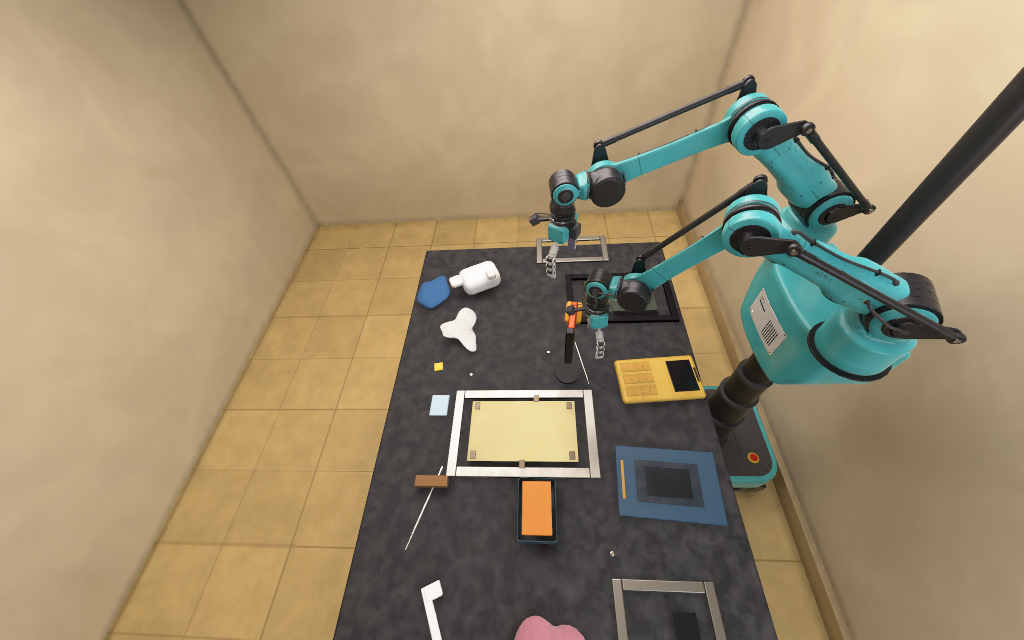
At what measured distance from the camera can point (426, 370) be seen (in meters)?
1.55

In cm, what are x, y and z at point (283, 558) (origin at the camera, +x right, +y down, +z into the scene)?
(-111.6, 116.5, 184.8)

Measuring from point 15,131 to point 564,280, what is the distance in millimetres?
2252

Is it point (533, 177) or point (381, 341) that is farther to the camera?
point (533, 177)

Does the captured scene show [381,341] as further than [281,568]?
Yes

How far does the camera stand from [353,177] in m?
3.01

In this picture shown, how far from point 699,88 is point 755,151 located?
6.713ft

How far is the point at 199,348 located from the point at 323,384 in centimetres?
70.2

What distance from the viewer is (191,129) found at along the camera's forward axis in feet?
7.21

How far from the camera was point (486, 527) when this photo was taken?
3.901 feet

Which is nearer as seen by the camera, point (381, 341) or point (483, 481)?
point (483, 481)

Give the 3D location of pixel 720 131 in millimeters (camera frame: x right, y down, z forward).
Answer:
(463, -418, 839)

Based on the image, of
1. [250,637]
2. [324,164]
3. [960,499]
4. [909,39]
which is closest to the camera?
[960,499]

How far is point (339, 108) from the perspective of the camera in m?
2.58

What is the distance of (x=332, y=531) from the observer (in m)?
1.90

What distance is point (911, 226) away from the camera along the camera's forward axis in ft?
2.64

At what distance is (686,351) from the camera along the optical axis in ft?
4.94

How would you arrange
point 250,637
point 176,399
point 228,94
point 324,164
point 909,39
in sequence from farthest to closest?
point 324,164, point 228,94, point 176,399, point 250,637, point 909,39

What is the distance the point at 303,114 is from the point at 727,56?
2766mm

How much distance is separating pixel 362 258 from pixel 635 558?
9.254 ft

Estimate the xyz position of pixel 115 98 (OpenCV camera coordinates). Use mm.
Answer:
(-1893, -1057, 1806)

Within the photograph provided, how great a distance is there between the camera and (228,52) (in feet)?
7.67

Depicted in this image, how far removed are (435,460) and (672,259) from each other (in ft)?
3.29
